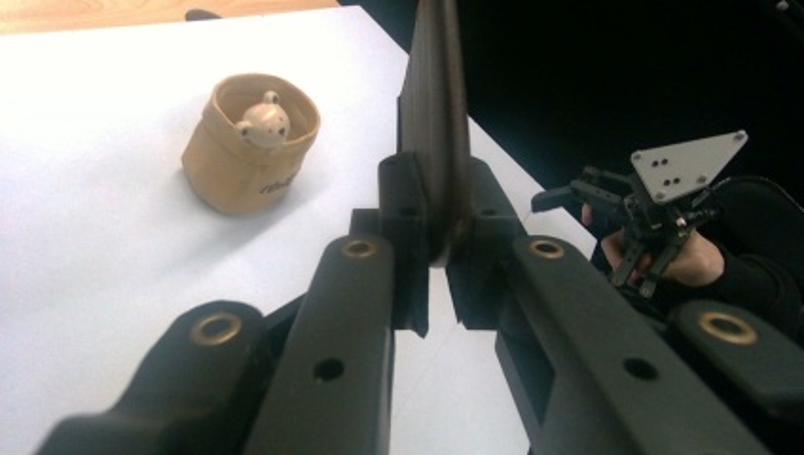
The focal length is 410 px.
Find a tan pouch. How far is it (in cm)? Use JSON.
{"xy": [241, 175], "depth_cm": 27.8}
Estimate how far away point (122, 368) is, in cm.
22.5
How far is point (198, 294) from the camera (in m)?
0.27
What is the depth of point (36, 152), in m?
0.26
